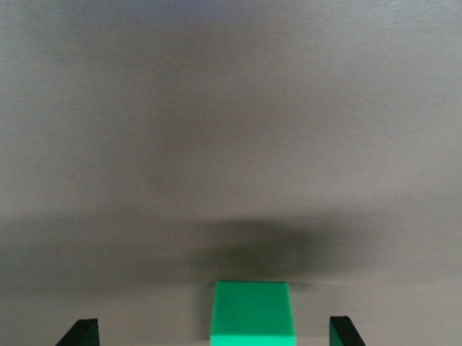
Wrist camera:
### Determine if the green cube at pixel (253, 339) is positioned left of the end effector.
no

